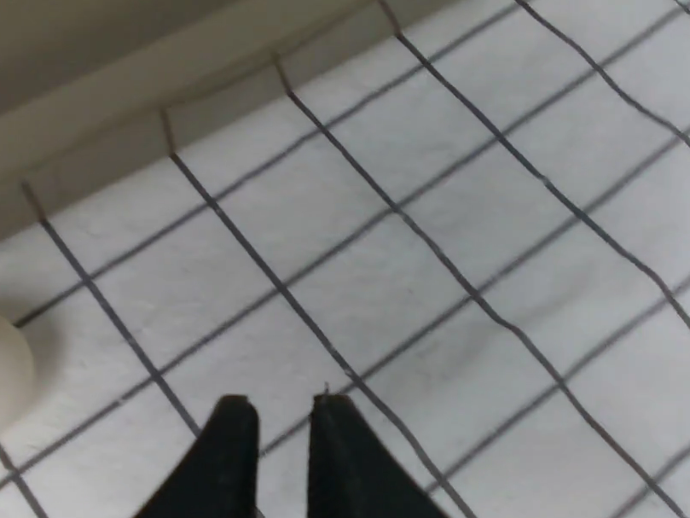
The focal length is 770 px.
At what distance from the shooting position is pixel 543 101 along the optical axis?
289 mm

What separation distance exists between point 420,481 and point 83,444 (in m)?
0.10

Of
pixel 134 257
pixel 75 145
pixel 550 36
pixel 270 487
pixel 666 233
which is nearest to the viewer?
pixel 75 145

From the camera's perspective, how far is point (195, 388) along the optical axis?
0.754 feet

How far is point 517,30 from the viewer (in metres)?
0.30

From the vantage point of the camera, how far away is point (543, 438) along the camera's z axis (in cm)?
24.0

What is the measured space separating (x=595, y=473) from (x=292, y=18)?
0.523 feet

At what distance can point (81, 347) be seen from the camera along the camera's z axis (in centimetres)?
22.9

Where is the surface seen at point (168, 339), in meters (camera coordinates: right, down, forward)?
(-0.055, 0.025, 0.234)

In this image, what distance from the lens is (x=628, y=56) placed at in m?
0.30

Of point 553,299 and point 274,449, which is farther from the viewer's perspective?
point 553,299

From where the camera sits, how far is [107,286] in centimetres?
23.8

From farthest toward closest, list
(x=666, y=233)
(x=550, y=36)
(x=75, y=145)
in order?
(x=550, y=36), (x=666, y=233), (x=75, y=145)

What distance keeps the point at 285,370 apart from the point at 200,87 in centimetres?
9.9

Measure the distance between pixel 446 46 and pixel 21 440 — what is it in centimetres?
20.1

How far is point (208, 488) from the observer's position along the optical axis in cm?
8.6

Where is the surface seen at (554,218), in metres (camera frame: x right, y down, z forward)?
(0.071, -0.014, 0.270)

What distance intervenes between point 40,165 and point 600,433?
7.12 inches

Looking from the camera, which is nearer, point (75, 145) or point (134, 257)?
point (75, 145)

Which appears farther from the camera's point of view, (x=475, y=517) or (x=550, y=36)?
(x=550, y=36)

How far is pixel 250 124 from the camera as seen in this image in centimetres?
26.8

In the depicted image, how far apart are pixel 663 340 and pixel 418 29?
0.14 meters

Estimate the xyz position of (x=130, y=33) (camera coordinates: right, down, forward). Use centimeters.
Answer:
(-7.8, -8.2, 27.4)
